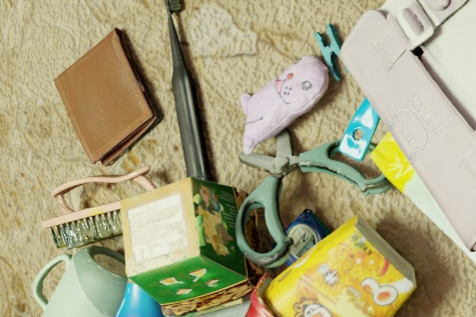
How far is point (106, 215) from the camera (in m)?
0.97
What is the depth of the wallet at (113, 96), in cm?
102.0
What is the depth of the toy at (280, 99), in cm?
88.8
